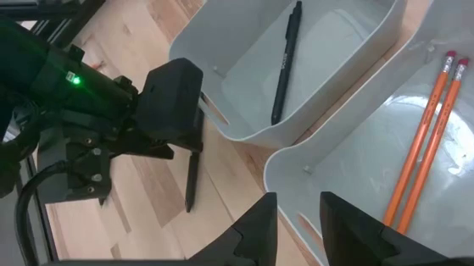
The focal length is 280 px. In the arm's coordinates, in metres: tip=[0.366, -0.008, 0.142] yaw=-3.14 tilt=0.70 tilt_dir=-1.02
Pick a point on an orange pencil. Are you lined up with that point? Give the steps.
Orange pencil: at (445, 111)
Going straight down, the gripper lands at: (352, 209)
Gap right in the picture ≈ 0.080 m
Gap up in the picture ≈ 0.078 m
Picture right, in the arm's axes = (cos(yaw), sin(yaw)) = (cos(-3.14), sin(-3.14)) = (-1.000, -0.002)
Picture up, in the arm's axes = (-sin(yaw), cos(yaw)) = (0.002, -1.000)
Move = gap right × picture right + gap up × picture up = 0.080 × (-1.000, -0.002) + 0.078 × (0.002, -1.000) = (-0.080, -0.078) m
Goal = tip + move = (0.366, -0.008) + (-0.080, -0.078) = (0.286, -0.086) m
Distance to move = √((-0.080)² + (-0.078)²) = 0.112 m
Lined up (within 0.02 m)? 0.112 ≥ 0.02, so no
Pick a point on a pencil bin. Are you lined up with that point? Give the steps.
Pencil bin: at (231, 41)
Going straight down, the gripper lands at: (352, 209)
Gap right in the picture ≈ -0.114 m
Gap up in the picture ≈ 0.181 m
Picture right, in the arm's axes = (cos(yaw), sin(yaw)) = (cos(-3.14), sin(-3.14)) = (-1.000, -0.002)
Picture up, in the arm's axes = (-sin(yaw), cos(yaw)) = (0.002, -1.000)
Move = gap right × picture right + gap up × picture up = -0.114 × (-1.000, -0.002) + 0.181 × (0.002, -1.000) = (0.114, -0.181) m
Goal = tip + move = (0.366, -0.008) + (0.114, -0.181) = (0.480, -0.189) m
Distance to move = √(0.114² + (-0.181)²) = 0.214 m
Lined up (within 0.02 m)? 0.214 ≥ 0.02, so no
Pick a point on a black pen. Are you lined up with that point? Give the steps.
Black pen: at (294, 19)
Going straight down, the gripper lands at: (352, 209)
Gap right in the picture ≈ -0.048 m
Gap up in the picture ≈ 0.204 m
Picture right, in the arm's axes = (cos(yaw), sin(yaw)) = (cos(-3.14), sin(-3.14)) = (-1.000, -0.002)
Picture up, in the arm's axes = (-sin(yaw), cos(yaw)) = (0.002, -1.000)
Move = gap right × picture right + gap up × picture up = -0.048 × (-1.000, -0.002) + 0.204 × (0.002, -1.000) = (0.048, -0.204) m
Goal = tip + move = (0.366, -0.008) + (0.048, -0.204) = (0.414, -0.212) m
Distance to move = √(0.048² + (-0.204)²) = 0.210 m
Lined up (within 0.02 m)? 0.210 ≥ 0.02, so no
